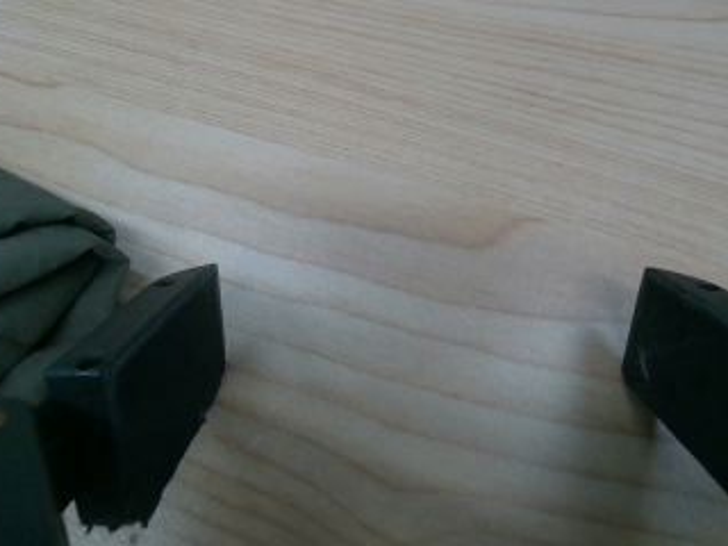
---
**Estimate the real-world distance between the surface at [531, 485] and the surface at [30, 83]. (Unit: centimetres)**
around 16.4 centimeters

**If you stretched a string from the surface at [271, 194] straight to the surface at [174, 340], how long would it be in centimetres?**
around 5.6 centimeters

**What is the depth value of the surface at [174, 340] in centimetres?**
around 7.3 centimeters

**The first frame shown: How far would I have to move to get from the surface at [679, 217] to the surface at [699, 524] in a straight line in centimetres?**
around 6.7 centimeters

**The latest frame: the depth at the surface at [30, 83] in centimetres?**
around 14.1 centimeters

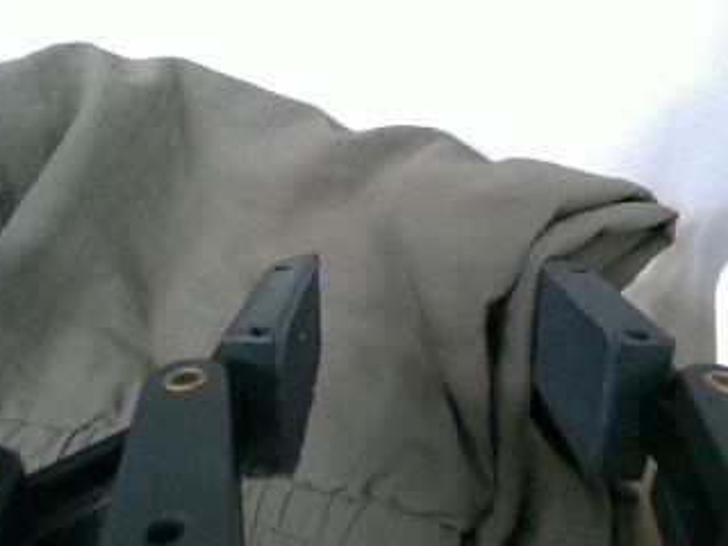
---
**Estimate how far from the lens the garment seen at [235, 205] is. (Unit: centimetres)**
around 18.2 centimeters

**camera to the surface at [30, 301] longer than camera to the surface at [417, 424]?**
yes

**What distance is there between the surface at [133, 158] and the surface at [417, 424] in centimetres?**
around 13.3 centimeters

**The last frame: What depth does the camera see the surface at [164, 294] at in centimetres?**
around 16.8 centimeters

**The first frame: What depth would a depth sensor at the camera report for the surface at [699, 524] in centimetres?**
around 8.6 centimeters

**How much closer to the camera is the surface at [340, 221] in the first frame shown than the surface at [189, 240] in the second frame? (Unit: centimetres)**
5.9 centimeters

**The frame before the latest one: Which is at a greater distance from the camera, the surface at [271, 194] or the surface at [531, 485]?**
the surface at [271, 194]

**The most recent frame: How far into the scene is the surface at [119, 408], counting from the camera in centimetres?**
around 14.4 centimeters

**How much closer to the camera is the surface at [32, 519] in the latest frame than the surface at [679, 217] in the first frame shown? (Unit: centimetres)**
5.5 centimeters

